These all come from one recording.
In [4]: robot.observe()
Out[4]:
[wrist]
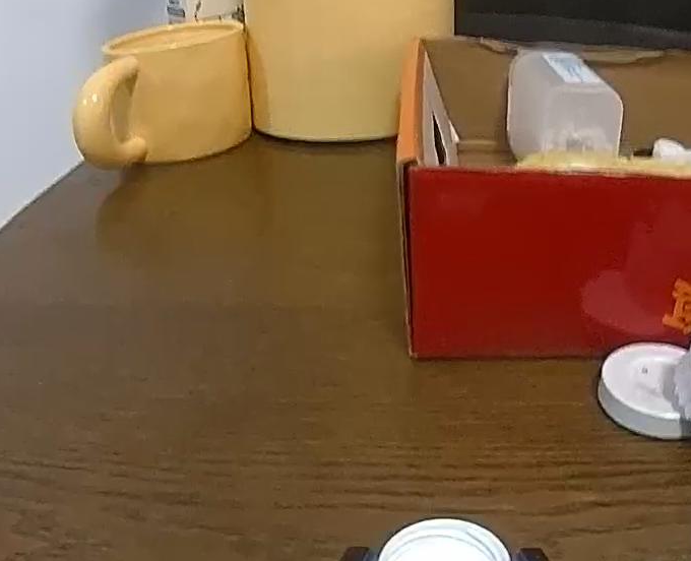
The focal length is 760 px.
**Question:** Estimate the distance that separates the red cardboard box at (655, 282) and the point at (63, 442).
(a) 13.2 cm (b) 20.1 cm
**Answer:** b

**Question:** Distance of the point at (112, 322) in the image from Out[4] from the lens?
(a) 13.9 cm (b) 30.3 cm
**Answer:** b

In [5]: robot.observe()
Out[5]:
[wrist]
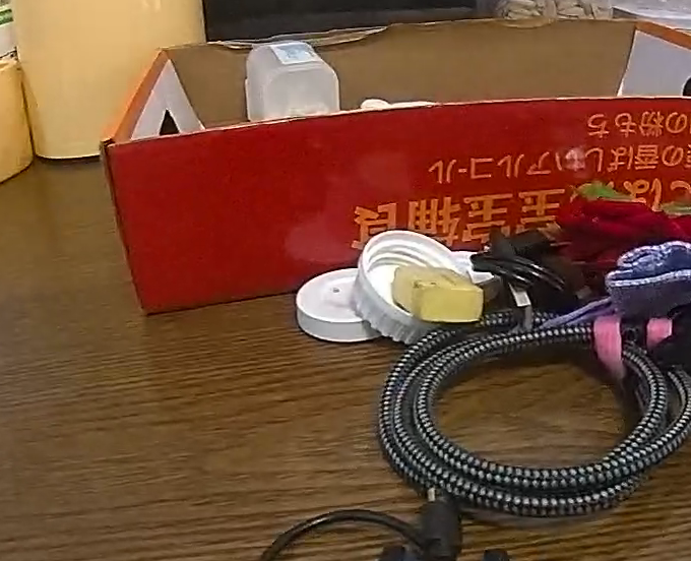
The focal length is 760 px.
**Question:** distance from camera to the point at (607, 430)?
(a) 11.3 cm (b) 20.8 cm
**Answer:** b

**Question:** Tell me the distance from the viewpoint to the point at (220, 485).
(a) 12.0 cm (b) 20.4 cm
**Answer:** b

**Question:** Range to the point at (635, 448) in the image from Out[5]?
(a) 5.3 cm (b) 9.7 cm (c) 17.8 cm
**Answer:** c

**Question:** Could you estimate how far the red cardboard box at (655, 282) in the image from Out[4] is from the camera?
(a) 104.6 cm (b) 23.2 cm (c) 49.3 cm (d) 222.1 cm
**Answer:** b

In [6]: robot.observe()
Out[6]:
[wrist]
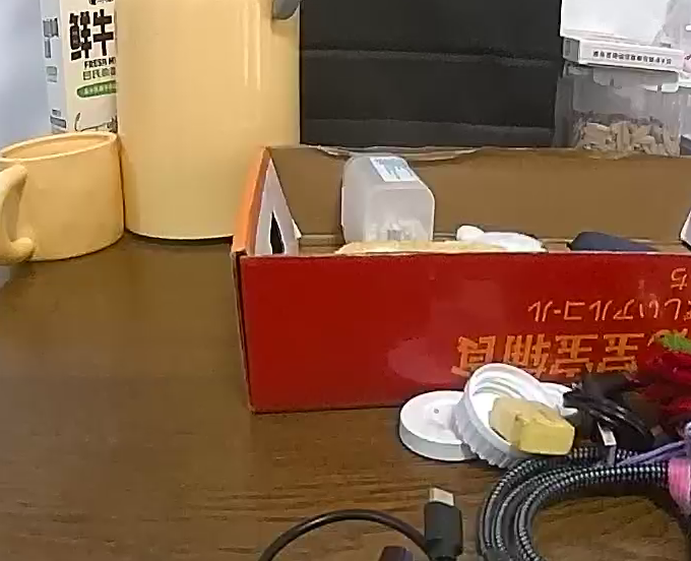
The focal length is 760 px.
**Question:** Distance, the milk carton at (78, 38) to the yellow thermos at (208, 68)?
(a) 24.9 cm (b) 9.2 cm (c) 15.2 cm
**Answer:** c

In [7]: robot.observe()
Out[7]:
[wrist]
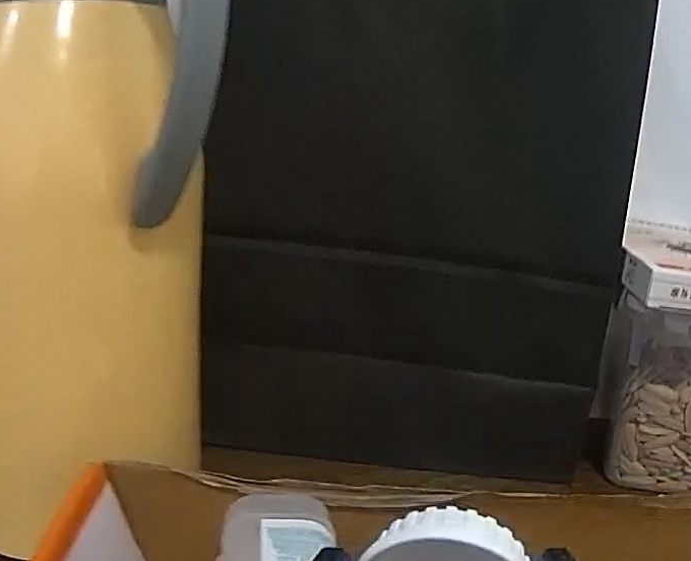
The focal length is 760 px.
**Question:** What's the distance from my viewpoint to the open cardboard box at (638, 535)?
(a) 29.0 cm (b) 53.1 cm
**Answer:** a

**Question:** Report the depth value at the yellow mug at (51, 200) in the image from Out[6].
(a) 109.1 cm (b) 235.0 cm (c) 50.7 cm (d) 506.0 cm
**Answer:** c

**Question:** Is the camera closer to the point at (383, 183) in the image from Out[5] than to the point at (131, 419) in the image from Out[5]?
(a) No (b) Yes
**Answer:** a

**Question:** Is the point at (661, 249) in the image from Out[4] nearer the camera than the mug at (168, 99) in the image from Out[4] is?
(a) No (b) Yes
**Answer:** b

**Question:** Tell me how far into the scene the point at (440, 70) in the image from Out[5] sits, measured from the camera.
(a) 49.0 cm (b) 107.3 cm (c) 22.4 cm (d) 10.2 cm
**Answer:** a

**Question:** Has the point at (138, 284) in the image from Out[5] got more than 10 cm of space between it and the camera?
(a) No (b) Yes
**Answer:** b

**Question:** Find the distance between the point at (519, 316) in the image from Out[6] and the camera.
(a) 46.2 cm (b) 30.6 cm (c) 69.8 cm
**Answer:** b

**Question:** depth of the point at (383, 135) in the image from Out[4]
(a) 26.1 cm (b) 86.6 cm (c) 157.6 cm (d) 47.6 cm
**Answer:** d

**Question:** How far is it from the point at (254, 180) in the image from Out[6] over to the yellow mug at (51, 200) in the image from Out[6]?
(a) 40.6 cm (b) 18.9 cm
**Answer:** b

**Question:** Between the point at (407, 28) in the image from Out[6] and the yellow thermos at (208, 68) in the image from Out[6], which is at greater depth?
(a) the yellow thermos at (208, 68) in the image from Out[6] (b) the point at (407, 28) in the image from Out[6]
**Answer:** b

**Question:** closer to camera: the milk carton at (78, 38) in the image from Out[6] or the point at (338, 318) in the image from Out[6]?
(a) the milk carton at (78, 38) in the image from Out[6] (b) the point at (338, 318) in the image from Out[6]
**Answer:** b

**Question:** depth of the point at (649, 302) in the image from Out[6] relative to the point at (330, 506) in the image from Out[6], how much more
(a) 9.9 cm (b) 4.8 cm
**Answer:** b

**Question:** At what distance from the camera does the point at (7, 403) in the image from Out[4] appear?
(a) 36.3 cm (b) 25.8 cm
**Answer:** b

